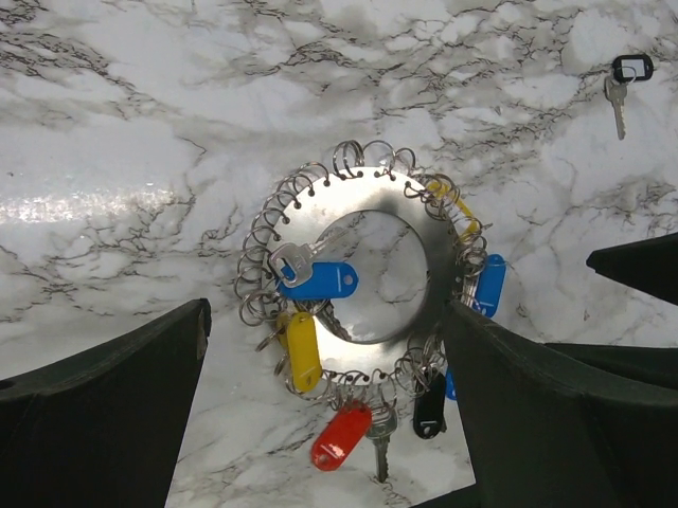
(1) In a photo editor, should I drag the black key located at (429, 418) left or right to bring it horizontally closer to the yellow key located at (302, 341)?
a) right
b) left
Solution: b) left
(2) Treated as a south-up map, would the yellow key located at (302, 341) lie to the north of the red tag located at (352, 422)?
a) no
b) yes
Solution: a) no
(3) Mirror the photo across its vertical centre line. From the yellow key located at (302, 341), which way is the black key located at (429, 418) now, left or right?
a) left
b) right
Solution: a) left
